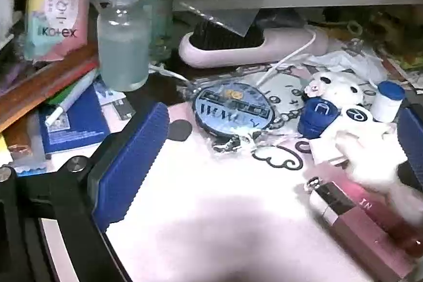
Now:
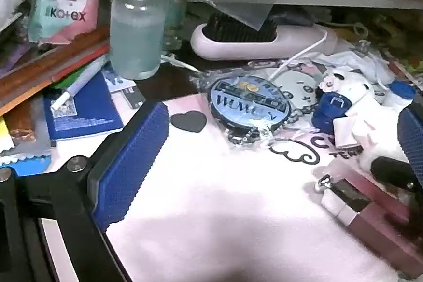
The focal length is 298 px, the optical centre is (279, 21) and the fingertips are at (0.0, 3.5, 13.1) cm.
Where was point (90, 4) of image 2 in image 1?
[79, 21]
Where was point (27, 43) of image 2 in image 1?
[23, 61]
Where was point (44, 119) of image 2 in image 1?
[39, 134]
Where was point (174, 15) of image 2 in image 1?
[162, 25]
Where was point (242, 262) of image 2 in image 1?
[236, 262]
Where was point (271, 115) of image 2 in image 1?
[253, 122]
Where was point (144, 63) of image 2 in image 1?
[132, 76]
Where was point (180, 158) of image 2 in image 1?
[167, 165]
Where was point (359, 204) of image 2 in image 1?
[343, 207]
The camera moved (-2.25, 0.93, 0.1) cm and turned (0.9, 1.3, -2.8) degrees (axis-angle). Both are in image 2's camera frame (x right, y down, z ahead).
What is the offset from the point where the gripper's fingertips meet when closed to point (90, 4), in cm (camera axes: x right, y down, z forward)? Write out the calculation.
Match in image 1: (79, 21)
Lens distortion: too large to triangulate
Depth by eye ≈ 24.1 cm
Right of the camera ≈ -18.0 cm
Down from the camera ≈ -1.6 cm
Offset = (right, down, depth) - fingertips = (-18.0, -1.6, 24.1) - (0.0, 3.5, 13.1) = (-18.0, -5.1, 11.0) cm
Would closing now pinch that exact spot? no
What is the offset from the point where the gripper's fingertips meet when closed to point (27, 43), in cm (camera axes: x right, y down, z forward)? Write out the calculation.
Match in image 1: (23, 61)
Lens distortion: too large to triangulate
Depth by eye ≈ 19.5 cm
Right of the camera ≈ -22.6 cm
Down from the camera ≈ 2.0 cm
Offset = (right, down, depth) - fingertips = (-22.6, 2.0, 19.5) - (0.0, 3.5, 13.1) = (-22.6, -1.5, 6.4) cm
Would closing now pinch that exact spot? no
